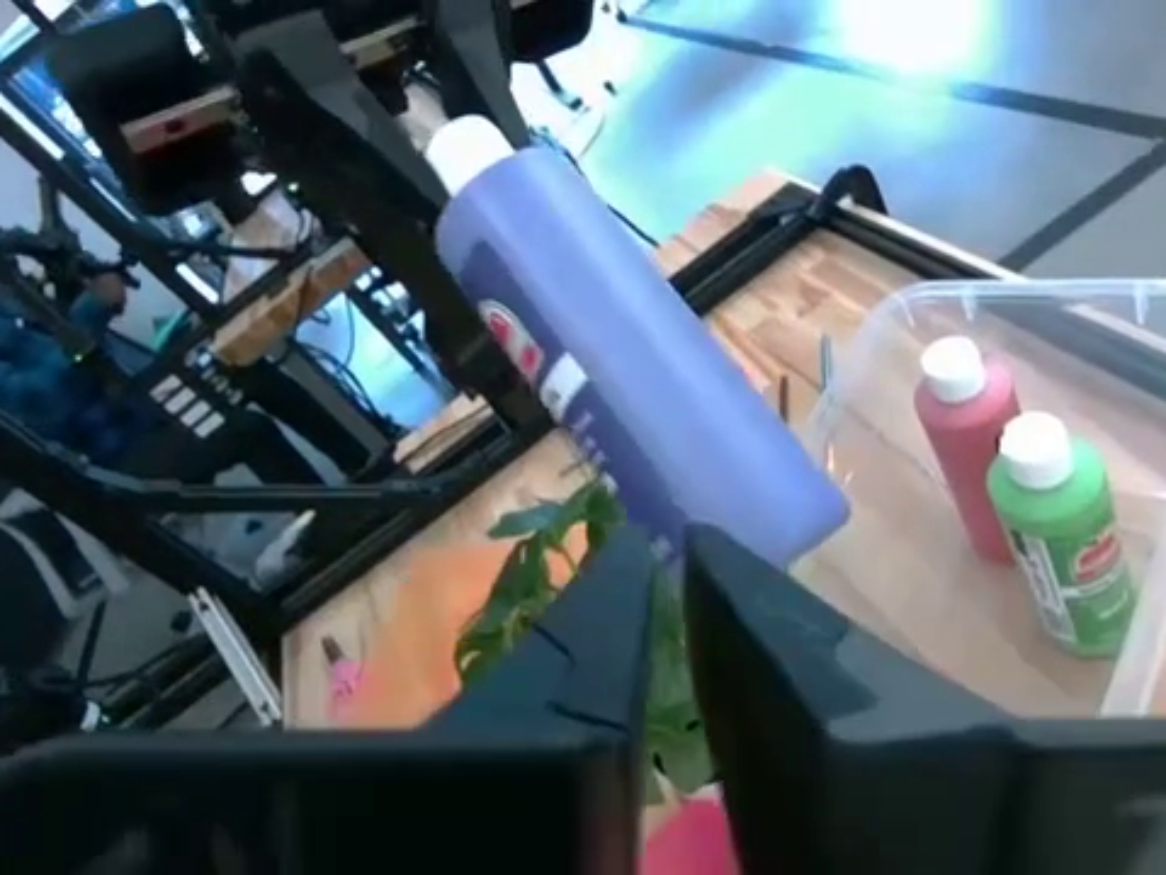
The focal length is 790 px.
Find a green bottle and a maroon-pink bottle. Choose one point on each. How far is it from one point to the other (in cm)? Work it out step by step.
Green bottle: pixel (1057, 548), depth ≈ 36.2 cm
Maroon-pink bottle: pixel (968, 450), depth ≈ 42.2 cm
Offset across the image ≈ 4.6 cm
Depth offset = 42.2 - 36.2 = 6.0 cm
Total distance = sqrt(offset across the image^2 + depth offset^2) = sqrt(4.6^2 + 6.0^2) = 7.6 cm
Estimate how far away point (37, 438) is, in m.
0.682
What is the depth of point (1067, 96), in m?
2.191
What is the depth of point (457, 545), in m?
0.797
